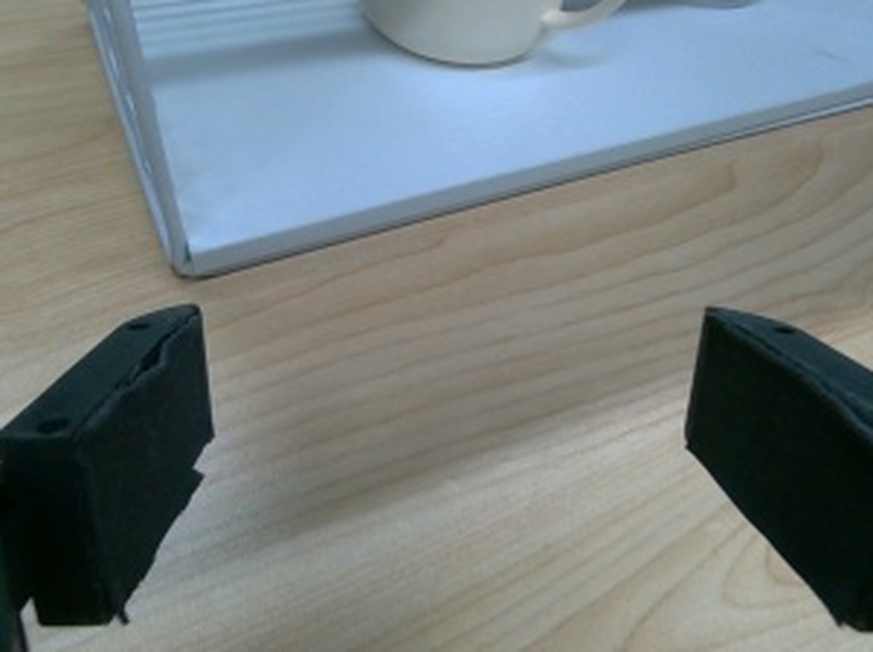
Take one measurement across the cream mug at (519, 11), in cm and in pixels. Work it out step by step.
True span: about 9.7 cm
Edges: (361, 11), (616, 11)
Span in the image = 616 - 361 = 255 px
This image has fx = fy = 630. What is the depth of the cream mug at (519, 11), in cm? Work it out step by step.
Distance from the camera = focal length * true span / span in the image = 630 * 9.7 / 255 = 24.0 cm
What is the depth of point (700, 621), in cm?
15.1
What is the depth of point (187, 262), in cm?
18.8
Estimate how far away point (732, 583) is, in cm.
15.7
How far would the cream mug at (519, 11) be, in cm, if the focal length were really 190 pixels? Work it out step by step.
Distance from the camera = focal length * true span / span in the image = 190 * 9.7 / 255 = 7.2 cm
